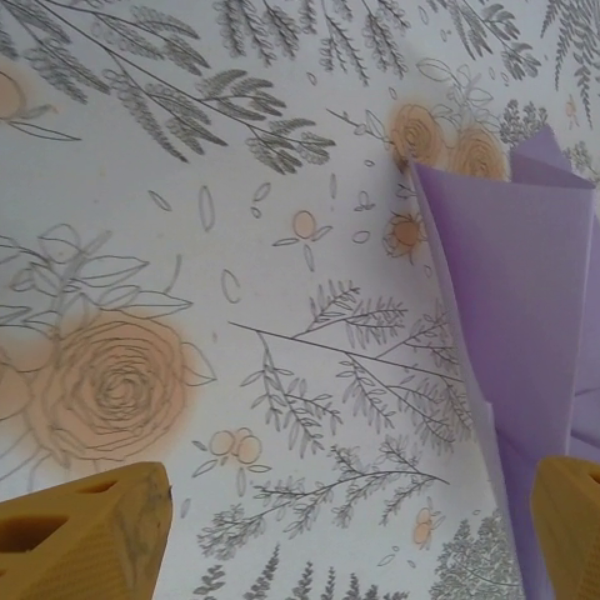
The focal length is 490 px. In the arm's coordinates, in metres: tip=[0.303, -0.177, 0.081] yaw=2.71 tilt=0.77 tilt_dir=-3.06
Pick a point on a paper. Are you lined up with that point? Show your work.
Paper: pixel (534, 274)
Spot straight below the gripper: (196, 400)
Offset right in the image ~ 0.098 m
Offset up in the image ~ 0.035 m
Image right, in the arm's axes = (cos(yaw), sin(yaw)) = (cos(2.71), sin(2.71)) = (-0.908, 0.418)
Image up, in the arm's axes = (-sin(yaw), cos(yaw)) = (-0.418, -0.908)
Move = offset right * image right + offset up * image up = 0.098 * (-0.908, 0.418) + 0.035 * (-0.418, -0.908) = (-0.104, 0.009) m
Goal = tip + move = (0.303, -0.177) + (-0.104, 0.009) = (0.199, -0.168) m
Distance to move = sqrt((-0.104)**2 + 0.009**2) = 0.104 m
Lined up (within 0.02 m)? 0.104 >= 0.02, so no
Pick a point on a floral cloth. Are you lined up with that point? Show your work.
Floral cloth: pixel (194, 288)
Spot straight below the gripper: (196, 400)
Offset right in the image ~ 0.001 m
Offset up in the image ~ 0.034 m
Image right, in the arm's axes = (cos(yaw), sin(yaw)) = (cos(2.71), sin(2.71)) = (-0.908, 0.418)
Image up, in the arm's axes = (-sin(yaw), cos(yaw)) = (-0.418, -0.908)
Move = offset right * image right + offset up * image up = 0.001 * (-0.908, 0.418) + 0.034 * (-0.418, -0.908) = (-0.015, -0.030) m
Goal = tip + move = (0.303, -0.177) + (-0.015, -0.030) = (0.288, -0.207) m
Distance to move = sqrt((-0.015)**2 + (-0.030)**2) = 0.034 m
Lined up (within 0.02 m)? 0.034 >= 0.02, so no
